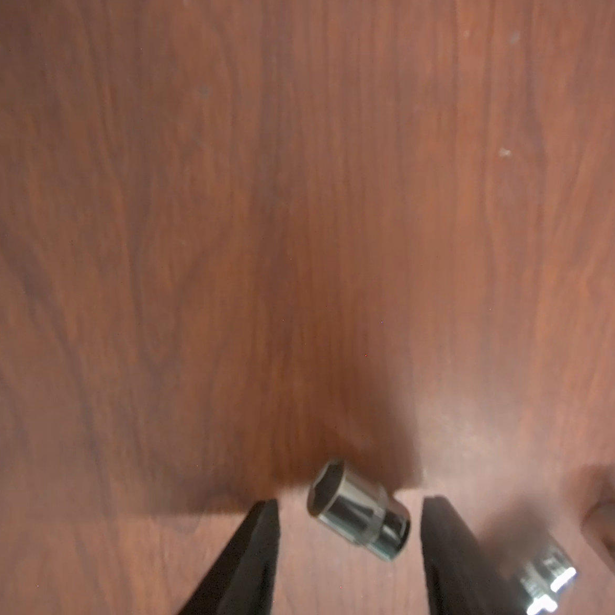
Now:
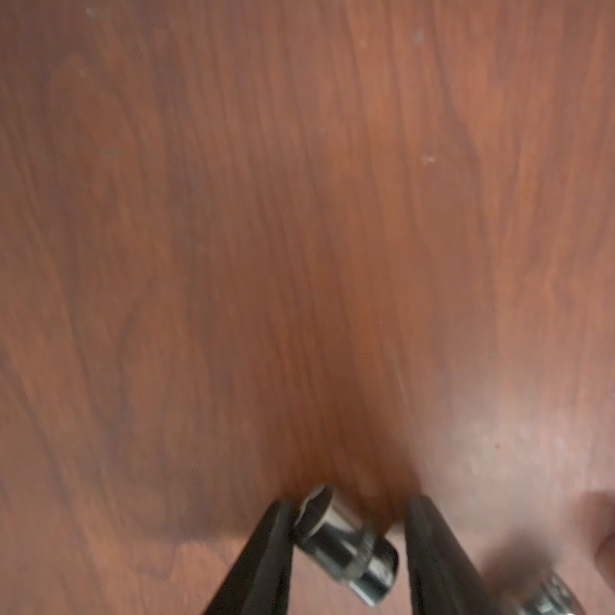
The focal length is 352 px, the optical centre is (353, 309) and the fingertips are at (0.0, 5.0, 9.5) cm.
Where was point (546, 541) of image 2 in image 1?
[545, 507]
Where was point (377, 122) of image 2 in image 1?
[466, 110]
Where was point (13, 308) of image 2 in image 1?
[67, 237]
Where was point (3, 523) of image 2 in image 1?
[17, 467]
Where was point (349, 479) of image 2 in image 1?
[387, 440]
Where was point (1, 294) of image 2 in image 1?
[56, 220]
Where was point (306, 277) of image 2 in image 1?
[378, 245]
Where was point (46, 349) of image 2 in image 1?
[97, 285]
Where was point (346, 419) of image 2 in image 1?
[393, 384]
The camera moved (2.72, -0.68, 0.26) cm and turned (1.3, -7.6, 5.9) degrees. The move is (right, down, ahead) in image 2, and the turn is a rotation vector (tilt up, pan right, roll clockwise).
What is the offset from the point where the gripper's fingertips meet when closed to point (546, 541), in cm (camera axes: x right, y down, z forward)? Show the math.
Match in image 1: (545, 507)
Lens distortion: small
Corrected for the turn = (545, 507) rotated by (-1.3, 7.6, -5.9) degrees = (637, 511)
Disparity in x = 637 - 546 = 91 px
Pixels from centre = 637 - 353 = 284 px
Depth = (focal length · move right - pixels from centre · move ahead) / disparity = (352 · 2.72 - 284 · 0.26) / 91 = (957.44 - 73.84) / 91 = 883.6 / 91 = 9.7 cm
Right of the camera ≈ 5.3 cm
Down from the camera ≈ 6.0 cm
From the fingertips = (right, down, depth) - fingertips = (5.3, 6.0, 9.7) - (0.0, 5.0, 9.5) = (5.3, 1.0, 0.2) cm
Would closing now pinch that exact spot? no
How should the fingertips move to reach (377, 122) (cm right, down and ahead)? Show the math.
Match in image 1: (466, 110)
Lens distortion: small
Corrected for the turn = (466, 110) rotated by (-1.3, 7.6, -5.9) degrees = (496, 98)
Disparity in x = 496 - 377 = 119 px
Pixels from centre = 496 - 353 = 143 px
Depth = (focal length · move right - pixels from centre · move ahead) / disparity = (352 · 2.72 - 143 · 0.26) / 119 = (957.44 - 37.18) / 119 = 920.26 / 119 = 7.7 cm
Right of the camera ≈ 0.5 cm
Down from the camera ≈ -3.9 cm
From the fingertips = (right, down, depth) - fingertips = (0.5, -3.9, 7.7) - (0.0, 5.0, 9.5) = (0.5, -8.9, -1.8) cm
Would closing now pinch that exact spot? no
